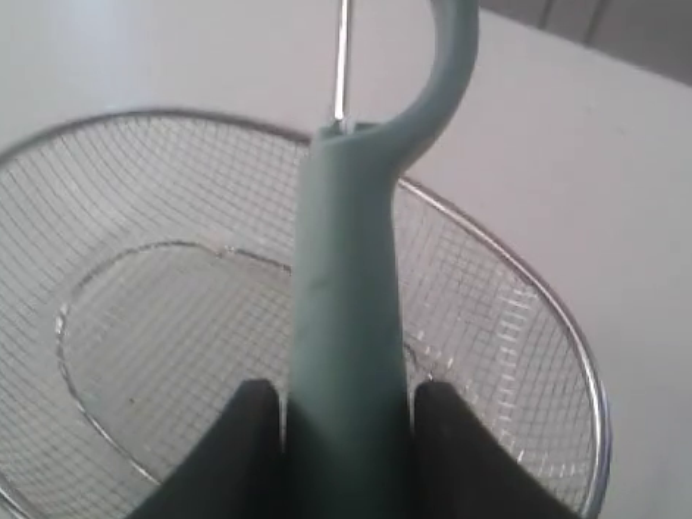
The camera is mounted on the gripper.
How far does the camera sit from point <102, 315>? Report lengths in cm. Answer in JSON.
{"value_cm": 36.3}
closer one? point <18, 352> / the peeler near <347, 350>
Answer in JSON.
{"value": "peeler near <347, 350>"}
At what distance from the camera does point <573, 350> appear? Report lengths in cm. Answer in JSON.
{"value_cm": 30.5}
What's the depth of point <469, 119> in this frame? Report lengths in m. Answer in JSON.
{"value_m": 0.471}
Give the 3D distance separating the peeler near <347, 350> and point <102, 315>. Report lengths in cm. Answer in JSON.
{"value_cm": 28.2}
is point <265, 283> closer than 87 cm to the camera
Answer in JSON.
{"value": true}
